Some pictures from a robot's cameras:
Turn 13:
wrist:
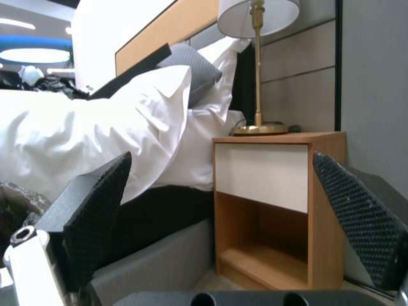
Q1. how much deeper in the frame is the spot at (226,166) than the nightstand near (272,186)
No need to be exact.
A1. Looks like 0.16 metres.

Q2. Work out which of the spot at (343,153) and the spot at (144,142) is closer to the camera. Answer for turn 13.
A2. The spot at (144,142), it seems.

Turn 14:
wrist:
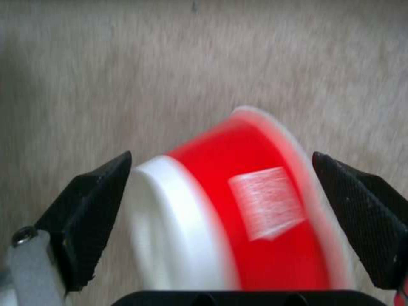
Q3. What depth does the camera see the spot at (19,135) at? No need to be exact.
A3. Looks like 0.20 metres.

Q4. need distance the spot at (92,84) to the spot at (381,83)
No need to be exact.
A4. Roughly 0.41 metres.

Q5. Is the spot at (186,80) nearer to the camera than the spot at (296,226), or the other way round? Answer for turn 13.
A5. Pretty sure it's the spot at (186,80).

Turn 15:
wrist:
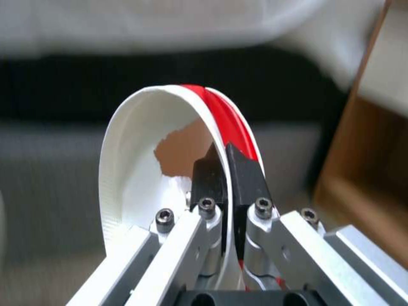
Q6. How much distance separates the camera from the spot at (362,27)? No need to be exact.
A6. That's 0.51 metres.

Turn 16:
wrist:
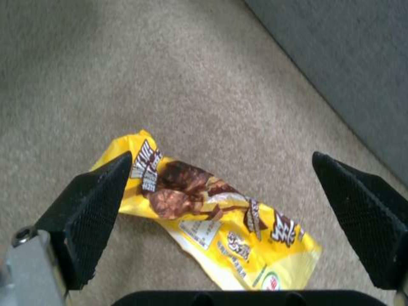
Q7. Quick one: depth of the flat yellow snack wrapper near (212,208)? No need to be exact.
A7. It's 0.18 metres away.

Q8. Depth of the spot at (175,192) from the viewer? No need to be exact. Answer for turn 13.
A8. 0.77 metres.

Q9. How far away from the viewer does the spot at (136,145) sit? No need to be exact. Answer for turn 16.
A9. It's roughly 0.19 metres from the lens.

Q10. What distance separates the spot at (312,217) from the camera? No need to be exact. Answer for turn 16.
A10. It's about 0.26 metres away.

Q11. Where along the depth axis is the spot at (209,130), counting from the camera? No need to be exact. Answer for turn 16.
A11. It's 0.26 metres away.

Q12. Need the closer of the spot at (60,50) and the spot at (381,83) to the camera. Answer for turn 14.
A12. The spot at (60,50) is nearer the lens.

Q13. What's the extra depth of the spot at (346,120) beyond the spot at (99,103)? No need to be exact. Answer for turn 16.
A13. My estimate is 0.09 metres.

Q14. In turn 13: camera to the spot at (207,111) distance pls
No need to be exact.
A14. About 0.89 metres.

